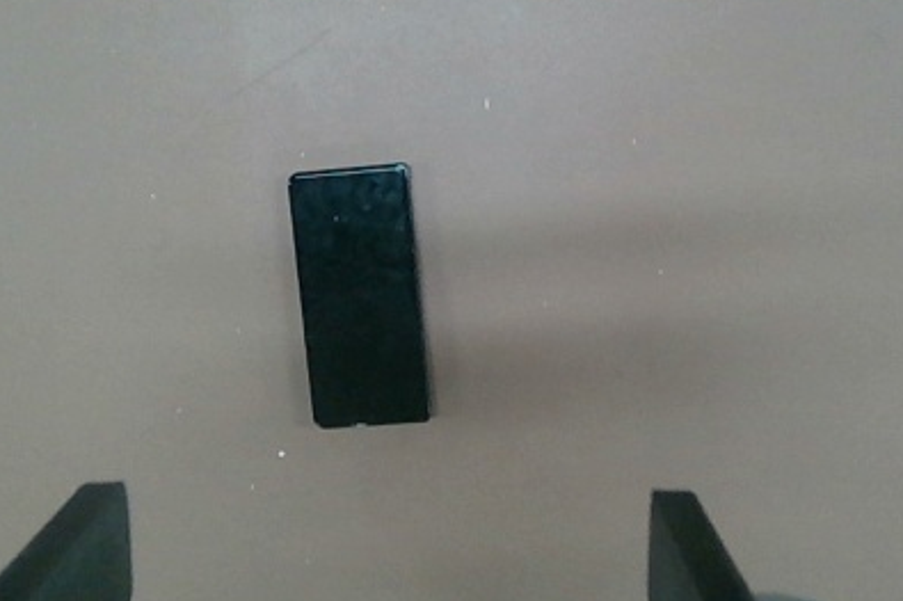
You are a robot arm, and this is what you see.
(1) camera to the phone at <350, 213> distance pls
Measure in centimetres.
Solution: 52.4 centimetres
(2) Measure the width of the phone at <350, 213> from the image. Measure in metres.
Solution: 0.071 metres
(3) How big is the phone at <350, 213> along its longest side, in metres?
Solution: 0.155 metres
